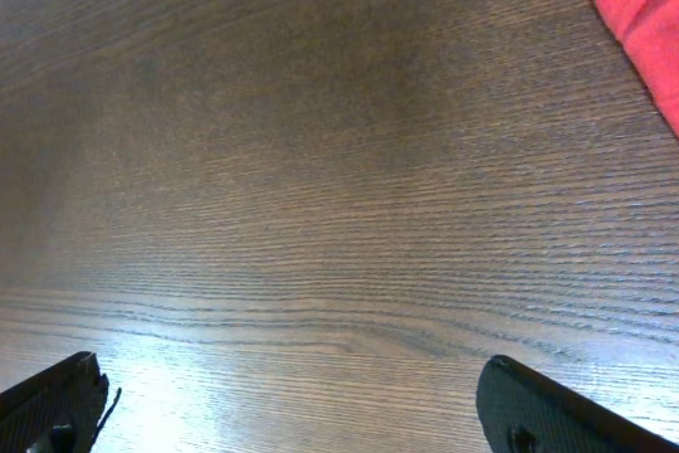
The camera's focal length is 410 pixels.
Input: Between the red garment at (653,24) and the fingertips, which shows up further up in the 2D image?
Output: The red garment at (653,24).
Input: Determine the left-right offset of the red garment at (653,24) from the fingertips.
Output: 0.119 m to the right.
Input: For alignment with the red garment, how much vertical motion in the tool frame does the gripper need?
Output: 0.076 m up.
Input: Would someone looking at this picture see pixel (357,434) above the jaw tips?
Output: No.
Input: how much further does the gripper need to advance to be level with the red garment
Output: 0.078 m.
